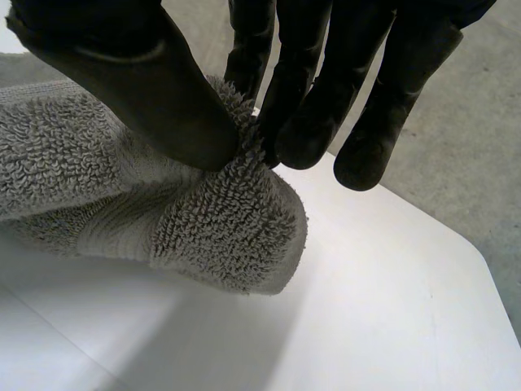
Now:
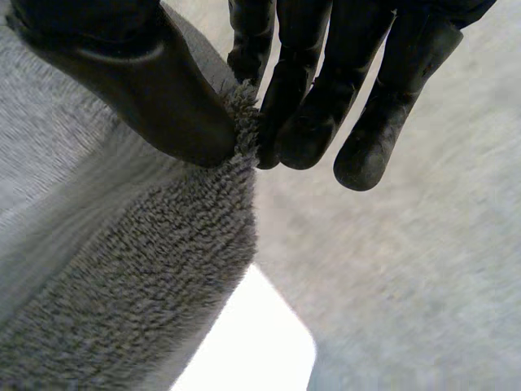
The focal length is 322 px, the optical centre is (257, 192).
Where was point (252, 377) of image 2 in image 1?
[443, 293]
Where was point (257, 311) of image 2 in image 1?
[400, 222]
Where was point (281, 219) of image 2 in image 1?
hidden
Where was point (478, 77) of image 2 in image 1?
out of view
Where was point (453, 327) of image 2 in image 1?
out of view
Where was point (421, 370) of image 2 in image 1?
out of view
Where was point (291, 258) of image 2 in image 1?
[415, 151]
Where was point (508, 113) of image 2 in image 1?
out of view
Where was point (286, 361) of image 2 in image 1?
[462, 269]
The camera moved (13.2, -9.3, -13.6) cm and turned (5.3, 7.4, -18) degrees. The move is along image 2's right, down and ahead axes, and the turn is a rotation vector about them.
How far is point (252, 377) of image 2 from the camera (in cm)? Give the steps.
In image 1: (443, 293)
Lens distortion: small
Without the rotation = (443, 293) rotated by (-5.3, -7.4, 18) degrees = (355, 366)
Disparity in x = 355 - 252 = 103 px
Pixels from centre = 355 - 257 = 98 px
Depth = (focal length * move right - pixels from centre * move ahead) / disparity = (322 * 13.2 - 98 * (-13.6)) / 103 = (4250.4 - (-1332.8)) / 103 = 5583.2 / 103 = 54.2 cm
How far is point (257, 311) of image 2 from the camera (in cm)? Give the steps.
In image 1: (400, 222)
Lens distortion: small
Without the rotation = (400, 222) rotated by (-5.3, -7.4, 18) degrees = (335, 285)
Disparity in x = 335 - 257 = 78 px
Pixels from centre = 335 - 257 = 78 px
Depth = (focal length * move right - pixels from centre * move ahead) / disparity = (322 * 13.2 - 78 * (-13.6)) / 78 = (4250.4 - (-1060.8)) / 78 = 5311.2 / 78 = 68.1 cm
